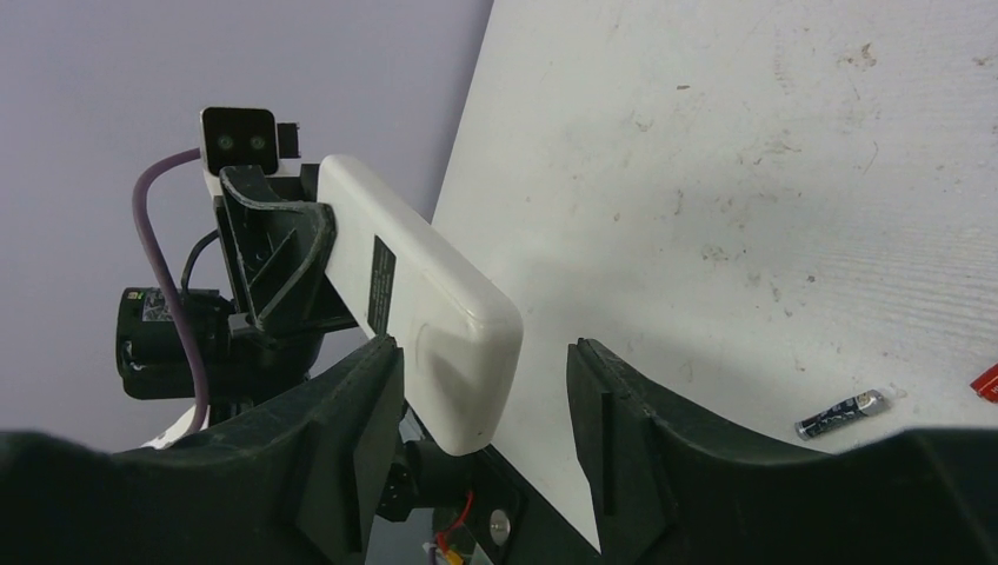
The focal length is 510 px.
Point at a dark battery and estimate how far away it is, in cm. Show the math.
Pixel: (860, 406)
Endpoints: (797, 431), (884, 398)
Size in pixels = sqrt((884 - 797)^2 + (431 - 398)^2) = 93 px
Physical size ≈ 4.3 cm
Distance from the camera = focal length * physical size / size in pixels = 510 * 4.3 / 93 = 23.6 cm
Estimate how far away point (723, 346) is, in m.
0.318
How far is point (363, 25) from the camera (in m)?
0.653
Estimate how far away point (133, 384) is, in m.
0.306
